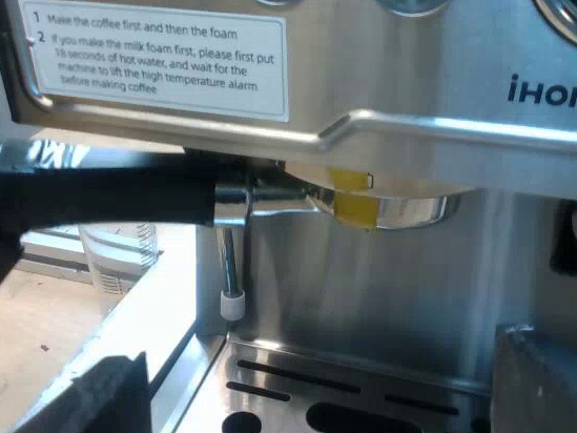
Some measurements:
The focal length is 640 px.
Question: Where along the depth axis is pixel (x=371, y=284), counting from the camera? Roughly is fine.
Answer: approx. 31cm

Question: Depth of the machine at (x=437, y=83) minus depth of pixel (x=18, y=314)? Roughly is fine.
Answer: approx. -31cm

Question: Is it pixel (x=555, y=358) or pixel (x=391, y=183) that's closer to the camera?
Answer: pixel (x=555, y=358)

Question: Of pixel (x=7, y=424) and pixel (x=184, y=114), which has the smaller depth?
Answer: pixel (x=184, y=114)

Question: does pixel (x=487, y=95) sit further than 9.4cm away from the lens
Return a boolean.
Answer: true

